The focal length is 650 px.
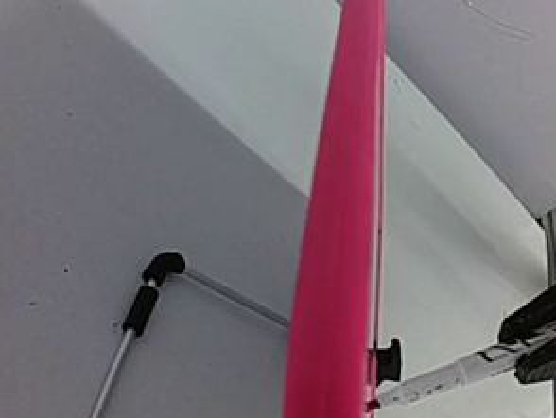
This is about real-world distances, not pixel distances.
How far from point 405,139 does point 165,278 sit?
0.379 meters

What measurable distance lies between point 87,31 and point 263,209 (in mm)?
166

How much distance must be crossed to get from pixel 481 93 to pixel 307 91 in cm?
30.2

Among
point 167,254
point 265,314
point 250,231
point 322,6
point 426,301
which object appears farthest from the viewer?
point 322,6

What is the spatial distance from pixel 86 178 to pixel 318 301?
295 millimetres

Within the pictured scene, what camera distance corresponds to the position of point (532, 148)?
77.4 centimetres

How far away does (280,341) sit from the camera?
36.8 cm

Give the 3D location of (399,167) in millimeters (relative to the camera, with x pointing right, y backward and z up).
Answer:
(115, -599, 39)

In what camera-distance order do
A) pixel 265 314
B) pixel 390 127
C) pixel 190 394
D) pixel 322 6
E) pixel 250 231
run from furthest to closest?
1. pixel 322 6
2. pixel 390 127
3. pixel 250 231
4. pixel 265 314
5. pixel 190 394

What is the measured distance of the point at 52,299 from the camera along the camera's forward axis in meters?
0.284

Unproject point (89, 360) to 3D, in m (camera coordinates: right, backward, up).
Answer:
(-0.086, -0.280, -0.069)

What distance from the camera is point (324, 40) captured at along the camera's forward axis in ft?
2.127

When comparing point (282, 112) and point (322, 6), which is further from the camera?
point (322, 6)

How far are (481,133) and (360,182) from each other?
0.759m

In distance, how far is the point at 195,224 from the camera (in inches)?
14.78

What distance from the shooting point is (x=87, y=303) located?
0.296 m

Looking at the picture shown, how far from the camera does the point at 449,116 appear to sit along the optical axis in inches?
30.97

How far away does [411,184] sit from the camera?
23.56 inches

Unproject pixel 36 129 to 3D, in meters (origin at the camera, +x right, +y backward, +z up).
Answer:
(-0.131, -0.331, 0.041)

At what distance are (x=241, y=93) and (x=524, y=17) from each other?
407 millimetres

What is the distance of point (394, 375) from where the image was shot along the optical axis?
39.6cm

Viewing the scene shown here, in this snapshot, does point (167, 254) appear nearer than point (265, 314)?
Yes

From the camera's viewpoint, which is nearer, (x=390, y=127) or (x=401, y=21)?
(x=390, y=127)
